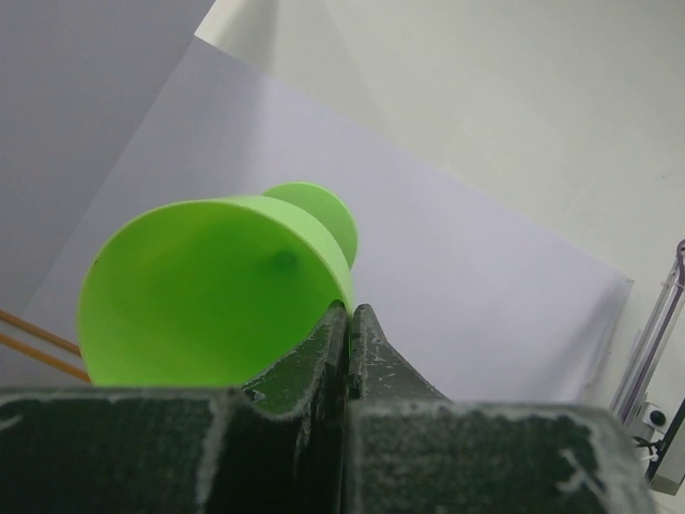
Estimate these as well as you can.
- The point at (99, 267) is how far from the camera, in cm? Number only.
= 15.2
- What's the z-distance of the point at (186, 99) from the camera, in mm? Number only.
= 899
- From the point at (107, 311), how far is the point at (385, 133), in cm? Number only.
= 87.1
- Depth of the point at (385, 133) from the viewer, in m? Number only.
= 0.966
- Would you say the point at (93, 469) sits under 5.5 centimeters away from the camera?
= yes
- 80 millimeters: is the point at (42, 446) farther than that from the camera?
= no
